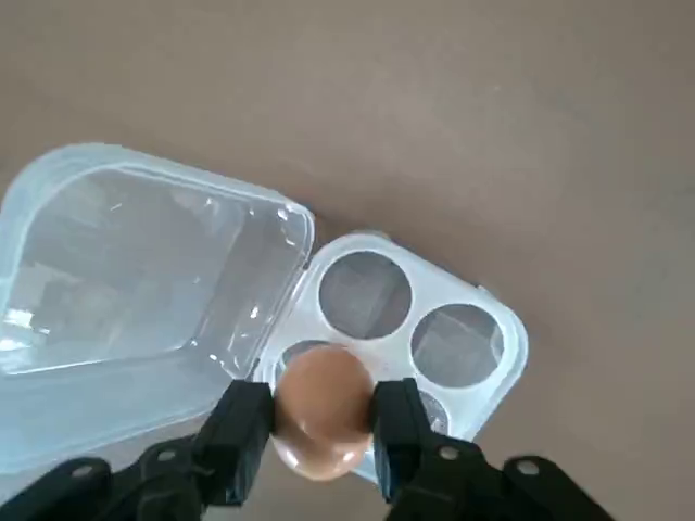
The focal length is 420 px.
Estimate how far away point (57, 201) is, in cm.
9.9
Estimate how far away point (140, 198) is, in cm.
12.5
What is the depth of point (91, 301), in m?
0.14
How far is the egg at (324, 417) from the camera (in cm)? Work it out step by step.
Real size: about 4.4 cm
Edges: (324, 344), (324, 481)
Size in the image = 481 - 344 = 137 px
Distance = focal length * real size / size in the image = 420 * 4.4 / 137 = 13.5 cm
